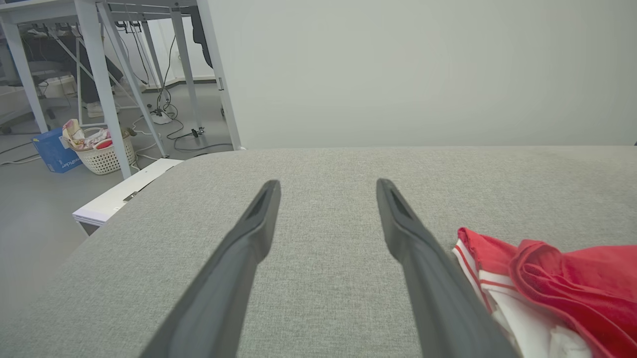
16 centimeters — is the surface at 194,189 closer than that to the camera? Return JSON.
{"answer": false}
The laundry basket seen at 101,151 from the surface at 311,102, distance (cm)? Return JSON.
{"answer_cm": 118.0}
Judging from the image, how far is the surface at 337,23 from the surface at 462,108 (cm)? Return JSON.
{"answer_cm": 38.5}
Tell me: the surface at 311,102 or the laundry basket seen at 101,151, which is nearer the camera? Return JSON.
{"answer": "surface at 311,102"}
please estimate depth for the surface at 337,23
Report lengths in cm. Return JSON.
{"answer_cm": 56.6}
